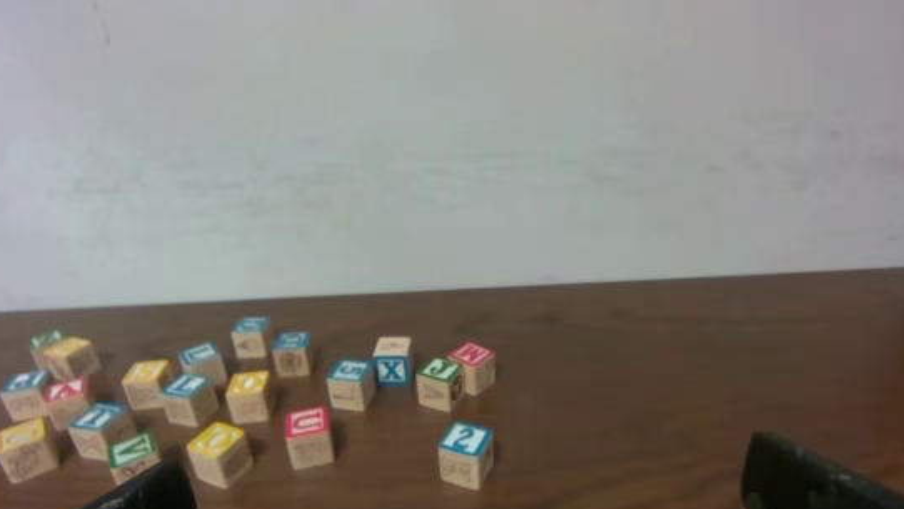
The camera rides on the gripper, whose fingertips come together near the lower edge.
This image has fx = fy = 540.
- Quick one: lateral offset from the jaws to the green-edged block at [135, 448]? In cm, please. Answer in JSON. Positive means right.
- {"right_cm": -22.3}
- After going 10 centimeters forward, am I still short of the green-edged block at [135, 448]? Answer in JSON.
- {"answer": true}
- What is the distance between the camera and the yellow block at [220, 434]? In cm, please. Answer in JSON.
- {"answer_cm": 38.8}
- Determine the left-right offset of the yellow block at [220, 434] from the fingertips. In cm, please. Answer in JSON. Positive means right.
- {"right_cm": -16.7}
